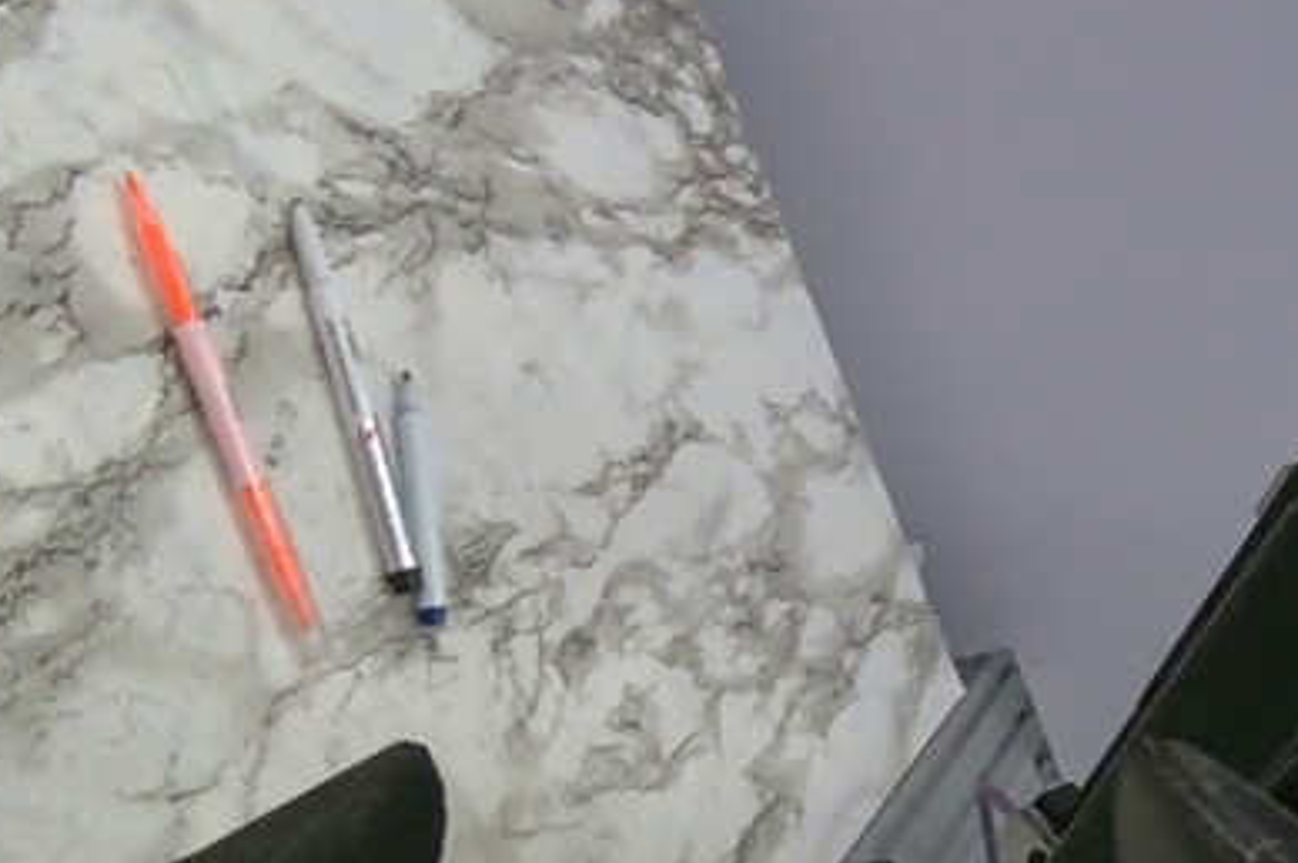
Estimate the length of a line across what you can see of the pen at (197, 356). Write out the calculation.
Actual size ≈ 13.7 cm
Edges: (126, 176), (306, 630)
Size in the image = √((306 - 126)² + (630 - 176)²) = 488 px
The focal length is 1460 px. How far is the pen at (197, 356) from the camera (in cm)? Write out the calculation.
Distance = focal length · actual size / size in the image = 1460 · 13.7 / 488 = 41.0 cm
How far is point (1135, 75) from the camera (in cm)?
70.3
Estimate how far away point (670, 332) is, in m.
0.642
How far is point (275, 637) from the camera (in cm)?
42.0
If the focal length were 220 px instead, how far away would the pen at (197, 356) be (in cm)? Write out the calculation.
Distance = focal length · actual size / size in the image = 220 · 13.7 / 488 = 6.2 cm
